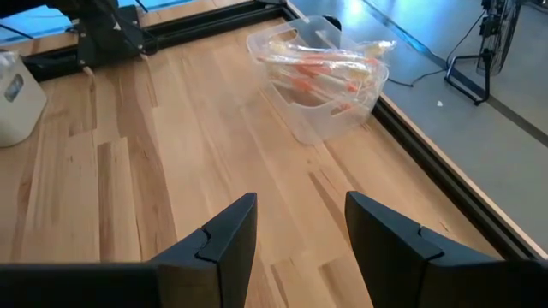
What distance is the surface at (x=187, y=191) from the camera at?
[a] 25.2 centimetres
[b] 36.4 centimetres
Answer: [b] 36.4 centimetres
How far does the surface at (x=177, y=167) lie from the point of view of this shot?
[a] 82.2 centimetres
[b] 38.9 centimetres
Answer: [b] 38.9 centimetres
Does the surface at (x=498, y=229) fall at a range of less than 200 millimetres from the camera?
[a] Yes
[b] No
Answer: [b] No
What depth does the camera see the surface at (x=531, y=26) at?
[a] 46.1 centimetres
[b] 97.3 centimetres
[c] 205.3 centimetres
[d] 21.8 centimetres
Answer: [c] 205.3 centimetres
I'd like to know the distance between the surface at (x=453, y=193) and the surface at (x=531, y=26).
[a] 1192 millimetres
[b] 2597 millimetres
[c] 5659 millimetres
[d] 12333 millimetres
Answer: [b] 2597 millimetres
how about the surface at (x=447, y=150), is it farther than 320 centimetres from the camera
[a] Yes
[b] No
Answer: [b] No
